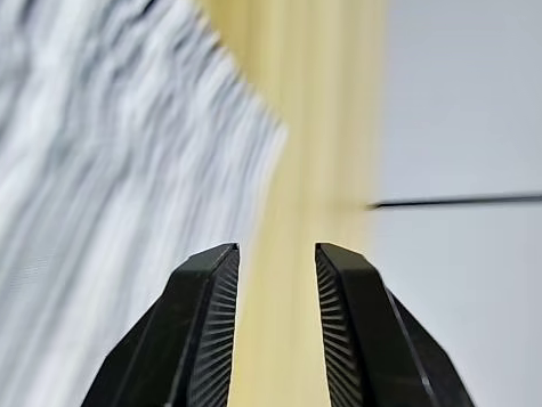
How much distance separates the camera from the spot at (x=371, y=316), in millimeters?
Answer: The spot at (x=371, y=316) sits about 62 millimeters away.
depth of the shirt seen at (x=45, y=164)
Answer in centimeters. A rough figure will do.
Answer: Approximately 11 centimeters.
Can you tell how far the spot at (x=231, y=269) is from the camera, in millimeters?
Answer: It's 92 millimeters away.
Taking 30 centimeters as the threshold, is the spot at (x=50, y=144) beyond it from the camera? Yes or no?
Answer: no
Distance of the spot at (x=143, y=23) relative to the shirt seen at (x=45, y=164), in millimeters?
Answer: About 73 millimeters apart.
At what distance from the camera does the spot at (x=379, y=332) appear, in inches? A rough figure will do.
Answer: Around 2 inches.
